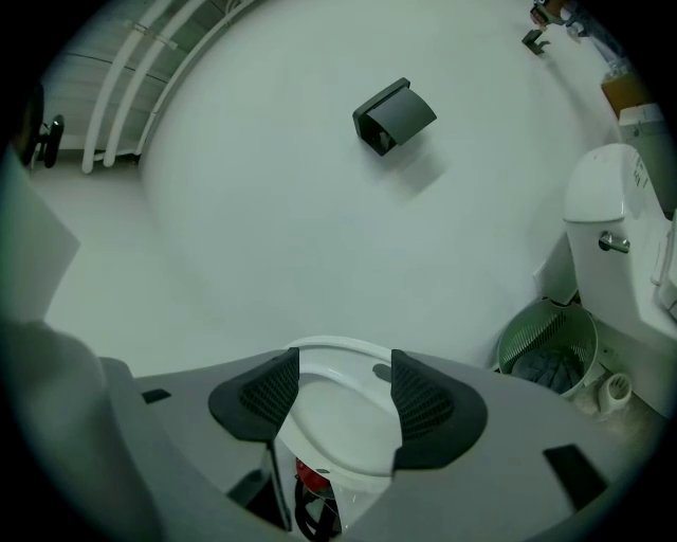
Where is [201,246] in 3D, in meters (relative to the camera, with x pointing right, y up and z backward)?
(-0.662, 0.123, -0.608)

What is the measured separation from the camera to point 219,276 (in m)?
0.63

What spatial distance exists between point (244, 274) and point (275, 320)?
0.22 meters

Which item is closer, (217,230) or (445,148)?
(445,148)

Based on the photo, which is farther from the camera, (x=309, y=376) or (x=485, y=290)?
(x=485, y=290)

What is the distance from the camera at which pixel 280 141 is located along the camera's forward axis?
42.0 cm

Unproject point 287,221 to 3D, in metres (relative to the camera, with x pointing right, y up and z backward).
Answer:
(-0.177, 0.164, -0.492)

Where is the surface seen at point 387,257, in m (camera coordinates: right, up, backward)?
(0.136, 0.042, -0.460)

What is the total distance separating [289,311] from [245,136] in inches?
27.26

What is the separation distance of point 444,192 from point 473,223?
0.13 meters

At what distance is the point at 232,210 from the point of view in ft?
1.72

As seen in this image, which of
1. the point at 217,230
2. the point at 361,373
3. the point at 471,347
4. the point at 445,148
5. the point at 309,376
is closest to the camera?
the point at 361,373

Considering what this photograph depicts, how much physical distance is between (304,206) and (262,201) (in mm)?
160

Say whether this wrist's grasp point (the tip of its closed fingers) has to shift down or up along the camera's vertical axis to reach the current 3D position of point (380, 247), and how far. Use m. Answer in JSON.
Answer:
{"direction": "up", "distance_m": 0.126}

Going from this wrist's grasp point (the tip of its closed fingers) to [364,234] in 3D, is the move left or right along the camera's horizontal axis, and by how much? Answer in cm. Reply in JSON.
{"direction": "right", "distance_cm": 7.3}

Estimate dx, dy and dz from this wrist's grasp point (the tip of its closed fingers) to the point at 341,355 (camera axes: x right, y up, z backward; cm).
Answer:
(0.6, -5.3, -8.4)

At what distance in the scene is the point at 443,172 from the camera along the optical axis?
1.182ft

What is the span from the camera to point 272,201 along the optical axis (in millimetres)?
483

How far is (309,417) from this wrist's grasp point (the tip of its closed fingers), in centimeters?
25.5

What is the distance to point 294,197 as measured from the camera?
0.47 meters

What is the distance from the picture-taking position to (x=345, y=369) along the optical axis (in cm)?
19.1

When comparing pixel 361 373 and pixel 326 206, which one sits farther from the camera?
pixel 326 206

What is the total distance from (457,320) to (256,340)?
0.85 metres

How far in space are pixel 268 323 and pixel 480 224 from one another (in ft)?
2.78

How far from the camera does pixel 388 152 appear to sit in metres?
0.38

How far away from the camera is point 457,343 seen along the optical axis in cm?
48.0

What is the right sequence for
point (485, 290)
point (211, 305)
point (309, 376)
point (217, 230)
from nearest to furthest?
1. point (309, 376)
2. point (485, 290)
3. point (217, 230)
4. point (211, 305)
